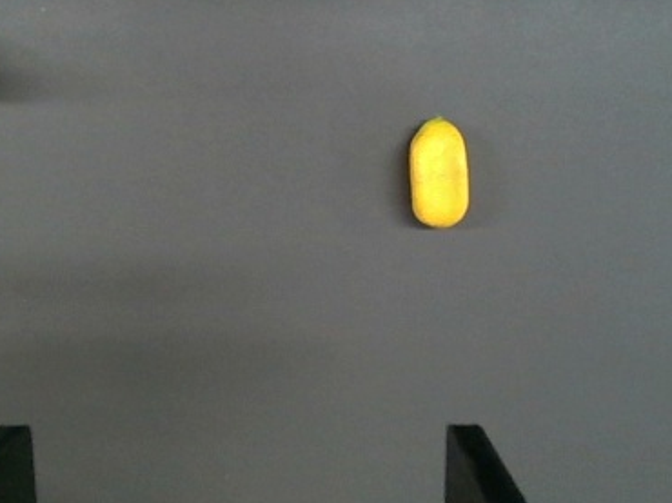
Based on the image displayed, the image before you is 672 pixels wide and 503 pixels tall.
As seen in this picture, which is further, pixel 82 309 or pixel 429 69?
pixel 82 309

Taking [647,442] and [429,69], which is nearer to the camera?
[429,69]

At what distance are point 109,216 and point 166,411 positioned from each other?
0.610 ft

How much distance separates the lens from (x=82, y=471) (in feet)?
2.142

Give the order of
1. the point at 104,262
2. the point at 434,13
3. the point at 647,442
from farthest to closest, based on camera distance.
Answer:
the point at 647,442 → the point at 104,262 → the point at 434,13

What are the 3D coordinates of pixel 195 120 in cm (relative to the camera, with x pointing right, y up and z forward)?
(-11.9, 11.1, 57.7)

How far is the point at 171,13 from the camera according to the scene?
55.5 cm

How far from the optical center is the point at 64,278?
60.7cm

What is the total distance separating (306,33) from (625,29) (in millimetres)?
258

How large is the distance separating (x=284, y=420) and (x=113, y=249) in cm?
21.7

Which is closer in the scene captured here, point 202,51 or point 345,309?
point 202,51

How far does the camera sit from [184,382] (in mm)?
634

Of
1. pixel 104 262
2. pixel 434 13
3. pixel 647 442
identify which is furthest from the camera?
pixel 647 442

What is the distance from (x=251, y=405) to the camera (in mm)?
641

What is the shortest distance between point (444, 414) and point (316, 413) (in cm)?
11.4

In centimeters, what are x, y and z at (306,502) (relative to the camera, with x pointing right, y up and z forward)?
(-2.9, -23.1, 66.5)

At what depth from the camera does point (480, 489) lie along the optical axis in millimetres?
116

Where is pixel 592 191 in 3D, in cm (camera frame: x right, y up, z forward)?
(21.4, 5.1, 60.2)

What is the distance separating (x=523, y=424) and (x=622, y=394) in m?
0.089

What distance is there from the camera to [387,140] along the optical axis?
1.924 ft

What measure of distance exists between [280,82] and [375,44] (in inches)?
3.28

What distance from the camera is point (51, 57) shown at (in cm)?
56.0

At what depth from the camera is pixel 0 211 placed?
1.939 ft
